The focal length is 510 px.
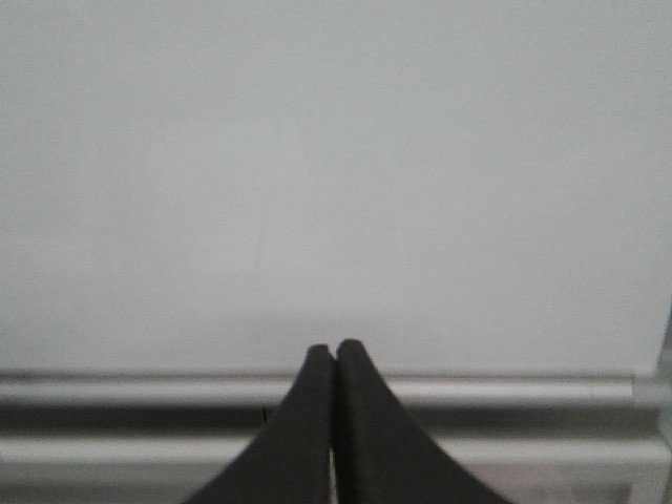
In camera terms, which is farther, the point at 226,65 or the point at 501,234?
the point at 501,234

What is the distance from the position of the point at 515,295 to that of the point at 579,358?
0.06 metres

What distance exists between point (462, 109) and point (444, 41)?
0.04 meters

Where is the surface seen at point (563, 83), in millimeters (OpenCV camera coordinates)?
(118, -83, 274)

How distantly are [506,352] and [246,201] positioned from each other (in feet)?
0.63

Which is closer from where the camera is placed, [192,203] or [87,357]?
[192,203]

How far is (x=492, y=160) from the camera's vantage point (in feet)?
0.95

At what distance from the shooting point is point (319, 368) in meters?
0.10

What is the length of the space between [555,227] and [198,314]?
224 millimetres

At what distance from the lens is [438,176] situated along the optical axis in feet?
0.97

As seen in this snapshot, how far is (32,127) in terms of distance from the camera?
0.931ft

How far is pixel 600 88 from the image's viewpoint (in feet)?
0.90

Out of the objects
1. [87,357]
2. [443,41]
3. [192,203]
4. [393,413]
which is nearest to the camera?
[393,413]

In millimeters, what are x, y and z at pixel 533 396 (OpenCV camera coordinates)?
(121, 96, 322)

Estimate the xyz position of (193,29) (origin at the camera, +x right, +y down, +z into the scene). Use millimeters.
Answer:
(-76, -109, 268)

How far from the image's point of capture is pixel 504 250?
1.020 ft

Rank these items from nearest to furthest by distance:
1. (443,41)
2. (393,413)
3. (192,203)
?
(393,413) → (443,41) → (192,203)

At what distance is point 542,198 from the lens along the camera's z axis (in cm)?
29.9

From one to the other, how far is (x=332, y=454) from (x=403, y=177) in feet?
0.70

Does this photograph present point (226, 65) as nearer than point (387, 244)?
Yes

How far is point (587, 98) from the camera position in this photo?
0.908ft

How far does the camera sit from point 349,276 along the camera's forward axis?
0.32m

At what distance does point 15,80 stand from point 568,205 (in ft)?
1.03
